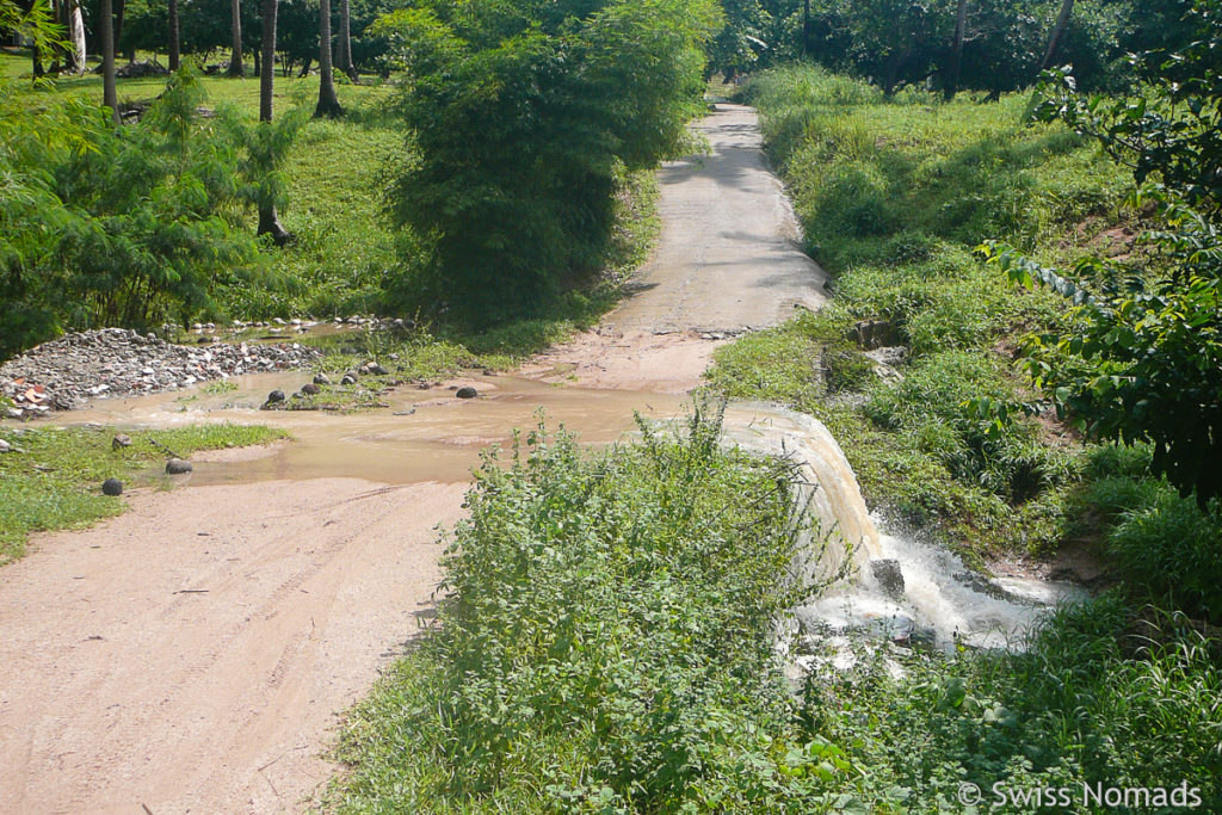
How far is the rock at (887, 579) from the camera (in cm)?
808.6
